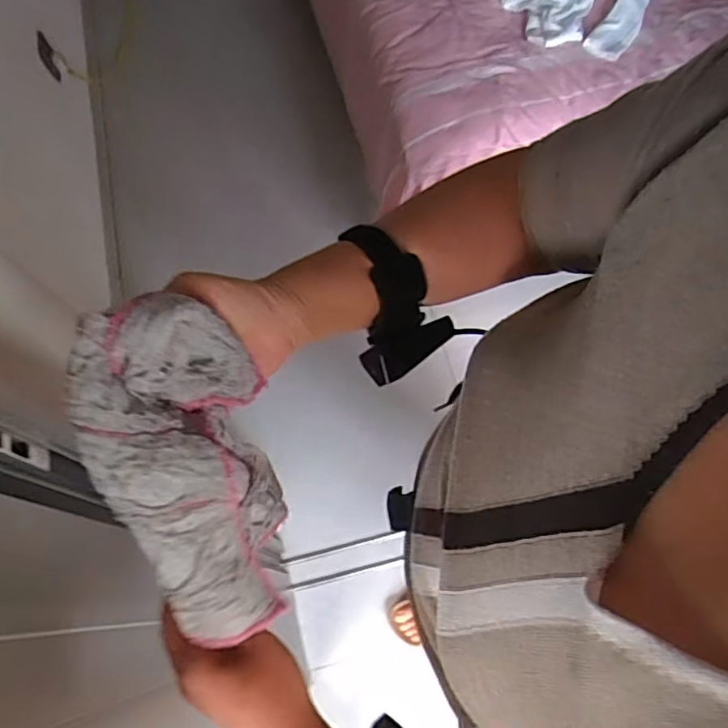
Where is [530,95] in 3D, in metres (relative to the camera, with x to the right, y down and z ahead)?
(0.341, -0.550, 1.220)

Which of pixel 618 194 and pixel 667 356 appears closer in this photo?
pixel 667 356

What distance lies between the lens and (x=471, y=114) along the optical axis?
118.7cm

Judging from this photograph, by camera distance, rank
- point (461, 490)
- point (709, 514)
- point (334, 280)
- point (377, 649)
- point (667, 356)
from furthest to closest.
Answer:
1. point (377, 649)
2. point (334, 280)
3. point (461, 490)
4. point (667, 356)
5. point (709, 514)

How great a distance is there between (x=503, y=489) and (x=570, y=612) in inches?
3.03

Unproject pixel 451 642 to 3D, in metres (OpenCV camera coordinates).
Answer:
(0.045, 0.144, 0.308)

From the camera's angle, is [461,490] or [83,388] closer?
[83,388]

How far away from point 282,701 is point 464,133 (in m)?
1.085

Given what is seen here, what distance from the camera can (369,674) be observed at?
1.301 m

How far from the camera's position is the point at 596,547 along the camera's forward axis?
239 millimetres

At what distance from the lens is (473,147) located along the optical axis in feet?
3.916

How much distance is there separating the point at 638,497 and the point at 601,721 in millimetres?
82

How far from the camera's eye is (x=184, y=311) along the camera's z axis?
316mm

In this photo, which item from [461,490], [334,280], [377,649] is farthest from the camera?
[377,649]

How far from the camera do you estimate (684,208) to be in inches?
9.48

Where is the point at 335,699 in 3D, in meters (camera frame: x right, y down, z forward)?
(-0.062, 0.718, 1.276)

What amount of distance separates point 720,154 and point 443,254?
197 mm

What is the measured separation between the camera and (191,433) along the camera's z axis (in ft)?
1.121

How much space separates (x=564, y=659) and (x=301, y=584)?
1182 mm

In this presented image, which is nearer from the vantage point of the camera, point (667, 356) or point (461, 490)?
point (667, 356)

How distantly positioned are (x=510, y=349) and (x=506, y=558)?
12.8cm

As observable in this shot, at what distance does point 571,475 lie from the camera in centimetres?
26.6

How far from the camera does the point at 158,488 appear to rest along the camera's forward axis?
12.84 inches
